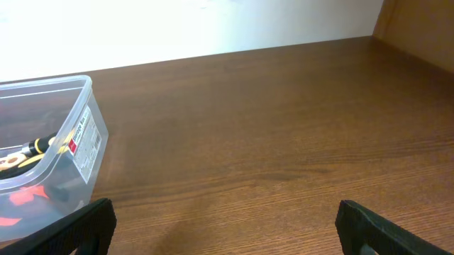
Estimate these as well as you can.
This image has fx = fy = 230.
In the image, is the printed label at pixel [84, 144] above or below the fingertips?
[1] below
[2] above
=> [2]
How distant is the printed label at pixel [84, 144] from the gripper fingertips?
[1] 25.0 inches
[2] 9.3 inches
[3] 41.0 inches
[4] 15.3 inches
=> [2]
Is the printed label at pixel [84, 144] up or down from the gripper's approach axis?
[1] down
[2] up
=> [1]
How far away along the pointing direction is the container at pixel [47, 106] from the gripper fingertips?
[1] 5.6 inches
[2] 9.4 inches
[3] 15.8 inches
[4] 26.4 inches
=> [2]
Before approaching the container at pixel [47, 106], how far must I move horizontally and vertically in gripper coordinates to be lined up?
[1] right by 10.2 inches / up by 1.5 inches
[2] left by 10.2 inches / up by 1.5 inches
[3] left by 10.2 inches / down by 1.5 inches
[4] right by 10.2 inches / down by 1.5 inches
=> [3]
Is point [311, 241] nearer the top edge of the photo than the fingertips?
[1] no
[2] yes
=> [1]
